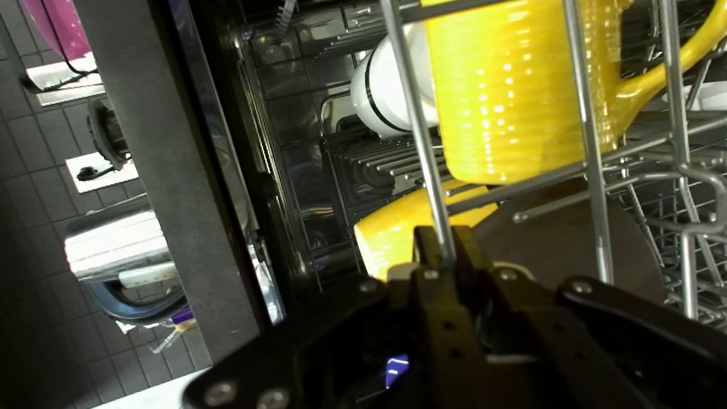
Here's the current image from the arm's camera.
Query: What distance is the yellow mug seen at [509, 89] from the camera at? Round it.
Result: Roughly 19 centimeters.
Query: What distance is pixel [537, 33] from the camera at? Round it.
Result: Roughly 18 centimeters.
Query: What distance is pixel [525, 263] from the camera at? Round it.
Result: Roughly 20 centimeters.
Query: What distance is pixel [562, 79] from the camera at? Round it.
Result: Roughly 18 centimeters.
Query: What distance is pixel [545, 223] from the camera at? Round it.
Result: Roughly 20 centimeters.
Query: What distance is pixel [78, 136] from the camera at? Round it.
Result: Roughly 77 centimeters.
